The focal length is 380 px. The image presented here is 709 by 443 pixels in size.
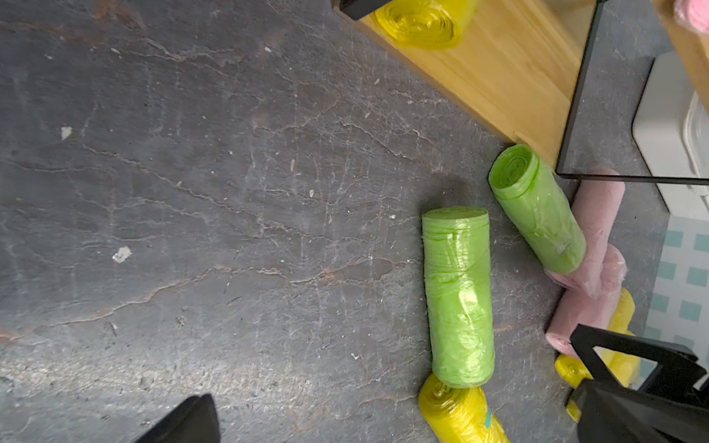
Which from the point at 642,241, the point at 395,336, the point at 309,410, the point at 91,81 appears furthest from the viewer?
the point at 642,241

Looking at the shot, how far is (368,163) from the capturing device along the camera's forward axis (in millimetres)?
274

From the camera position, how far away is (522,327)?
401 millimetres

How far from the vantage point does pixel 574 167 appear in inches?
16.67

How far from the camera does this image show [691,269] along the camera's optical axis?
0.62 meters

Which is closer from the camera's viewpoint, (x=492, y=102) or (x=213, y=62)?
(x=213, y=62)

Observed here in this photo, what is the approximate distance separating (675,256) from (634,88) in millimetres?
353

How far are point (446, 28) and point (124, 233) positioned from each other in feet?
0.70

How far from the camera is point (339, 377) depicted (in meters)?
0.28

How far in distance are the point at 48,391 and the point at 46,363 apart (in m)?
0.01

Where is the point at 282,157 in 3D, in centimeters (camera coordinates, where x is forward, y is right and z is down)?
(24.1, -4.4, -3.8)

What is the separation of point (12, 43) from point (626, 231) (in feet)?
2.15

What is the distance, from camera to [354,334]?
28.5 cm

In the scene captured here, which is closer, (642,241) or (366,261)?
(366,261)

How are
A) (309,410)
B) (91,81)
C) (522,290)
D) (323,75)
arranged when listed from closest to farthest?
(91,81) → (323,75) → (309,410) → (522,290)

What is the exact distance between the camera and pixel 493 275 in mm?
365

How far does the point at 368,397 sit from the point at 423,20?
0.852 ft

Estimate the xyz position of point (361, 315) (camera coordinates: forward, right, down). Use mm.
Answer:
(287, 7, 66)

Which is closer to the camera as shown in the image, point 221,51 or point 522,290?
point 221,51

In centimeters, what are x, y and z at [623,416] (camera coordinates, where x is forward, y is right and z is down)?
(7.8, 5.9, 4.0)

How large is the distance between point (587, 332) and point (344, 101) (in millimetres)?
242

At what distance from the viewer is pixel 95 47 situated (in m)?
0.19

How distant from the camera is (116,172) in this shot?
0.20m
